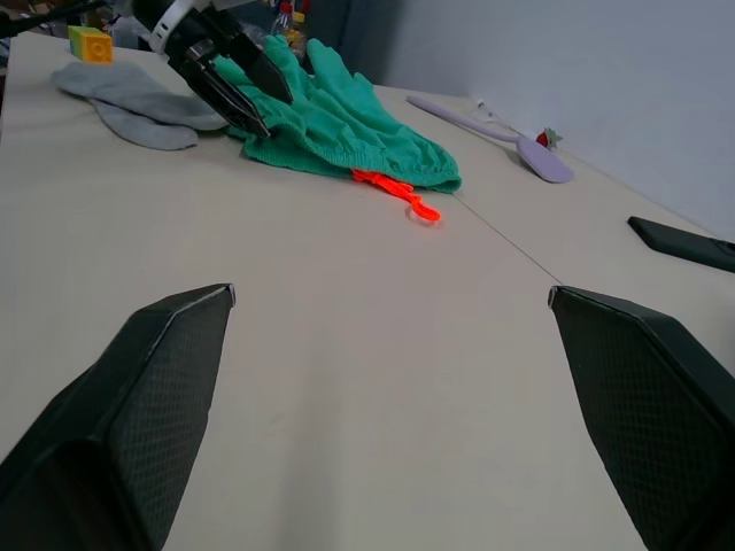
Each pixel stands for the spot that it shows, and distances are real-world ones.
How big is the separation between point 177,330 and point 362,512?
0.132 m

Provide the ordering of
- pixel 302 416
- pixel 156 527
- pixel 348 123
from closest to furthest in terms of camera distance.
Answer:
pixel 156 527, pixel 302 416, pixel 348 123

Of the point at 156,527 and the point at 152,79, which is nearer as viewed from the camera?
the point at 156,527

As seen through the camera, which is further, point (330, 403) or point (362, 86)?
point (362, 86)

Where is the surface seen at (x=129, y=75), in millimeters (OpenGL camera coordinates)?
(-259, 211, -484)

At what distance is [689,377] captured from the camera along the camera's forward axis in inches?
2.37

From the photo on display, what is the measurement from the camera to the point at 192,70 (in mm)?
363

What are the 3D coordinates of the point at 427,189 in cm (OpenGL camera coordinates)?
(6.3, 8.4, -47.7)

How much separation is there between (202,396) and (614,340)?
74mm

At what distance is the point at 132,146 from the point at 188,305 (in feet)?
1.227

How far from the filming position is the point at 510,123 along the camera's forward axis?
846 millimetres

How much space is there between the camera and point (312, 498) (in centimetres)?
17.1

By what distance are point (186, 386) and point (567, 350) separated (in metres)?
0.075

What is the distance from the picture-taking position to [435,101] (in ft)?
2.736

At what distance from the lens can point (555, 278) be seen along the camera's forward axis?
37.5 centimetres

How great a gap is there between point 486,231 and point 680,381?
0.370m

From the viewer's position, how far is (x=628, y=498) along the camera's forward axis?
71 mm

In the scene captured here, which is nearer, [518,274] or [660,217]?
[518,274]

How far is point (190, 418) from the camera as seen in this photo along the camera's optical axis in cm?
7.6

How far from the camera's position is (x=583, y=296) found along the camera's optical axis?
87 millimetres

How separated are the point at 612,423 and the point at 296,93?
48.0 cm

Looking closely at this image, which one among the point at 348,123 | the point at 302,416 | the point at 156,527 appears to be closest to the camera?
the point at 156,527

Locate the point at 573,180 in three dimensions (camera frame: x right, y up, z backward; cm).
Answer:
(30.2, 13.0, -65.6)
